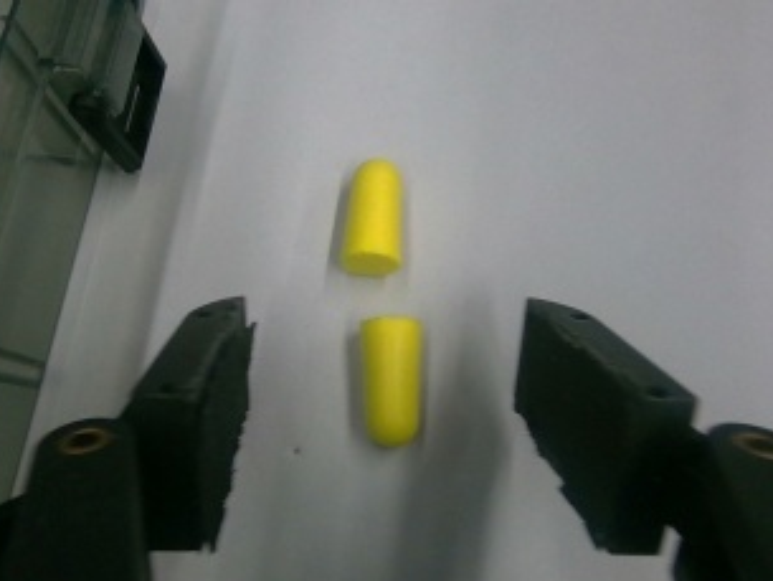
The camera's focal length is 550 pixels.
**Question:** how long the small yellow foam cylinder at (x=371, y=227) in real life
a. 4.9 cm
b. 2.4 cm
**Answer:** b.

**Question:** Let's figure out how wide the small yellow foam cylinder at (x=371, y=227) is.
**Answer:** 1.1 cm

